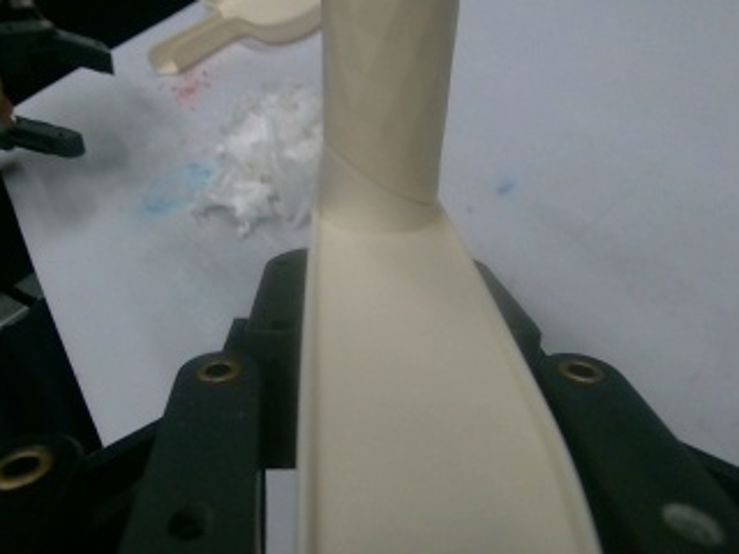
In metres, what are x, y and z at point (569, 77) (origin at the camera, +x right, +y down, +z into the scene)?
(0.117, -0.118, 0.305)

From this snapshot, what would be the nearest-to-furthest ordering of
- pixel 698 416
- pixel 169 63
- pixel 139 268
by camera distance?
pixel 698 416
pixel 139 268
pixel 169 63

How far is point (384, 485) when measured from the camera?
60 millimetres

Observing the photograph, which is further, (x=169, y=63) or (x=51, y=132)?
(x=169, y=63)

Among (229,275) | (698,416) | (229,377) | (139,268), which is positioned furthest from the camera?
(139,268)

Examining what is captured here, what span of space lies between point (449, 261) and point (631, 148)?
209 mm

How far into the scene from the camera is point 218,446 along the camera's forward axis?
5.7 cm

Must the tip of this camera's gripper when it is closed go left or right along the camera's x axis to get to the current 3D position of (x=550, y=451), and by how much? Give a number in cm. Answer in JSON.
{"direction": "right", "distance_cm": 2.2}

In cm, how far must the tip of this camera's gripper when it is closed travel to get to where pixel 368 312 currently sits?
3.0

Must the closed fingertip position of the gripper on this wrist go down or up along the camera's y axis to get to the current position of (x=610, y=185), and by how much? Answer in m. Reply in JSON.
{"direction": "up", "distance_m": 0.050}

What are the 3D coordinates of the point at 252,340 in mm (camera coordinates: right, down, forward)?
(-19, 10, 80)

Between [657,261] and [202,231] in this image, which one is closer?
[657,261]

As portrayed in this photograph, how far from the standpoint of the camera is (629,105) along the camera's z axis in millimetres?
278

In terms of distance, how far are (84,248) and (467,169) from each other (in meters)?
0.242

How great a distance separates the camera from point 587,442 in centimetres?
6.1

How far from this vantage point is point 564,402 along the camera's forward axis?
2.69 inches

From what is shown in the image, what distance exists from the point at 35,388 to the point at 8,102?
0.665 feet

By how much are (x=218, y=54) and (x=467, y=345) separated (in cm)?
44.8

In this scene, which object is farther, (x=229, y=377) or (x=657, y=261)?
(x=657, y=261)

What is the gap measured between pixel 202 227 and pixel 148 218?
0.047 meters

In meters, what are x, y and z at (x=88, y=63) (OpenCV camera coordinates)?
(-0.202, -0.154, 0.345)

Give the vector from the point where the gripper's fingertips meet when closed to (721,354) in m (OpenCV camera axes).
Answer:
(0.124, 0.021, 0.074)

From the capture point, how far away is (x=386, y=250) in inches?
3.75

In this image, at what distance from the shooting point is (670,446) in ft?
0.200

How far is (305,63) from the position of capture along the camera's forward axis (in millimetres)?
392

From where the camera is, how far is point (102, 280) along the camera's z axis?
0.936 ft

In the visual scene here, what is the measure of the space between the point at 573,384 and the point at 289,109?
0.260m
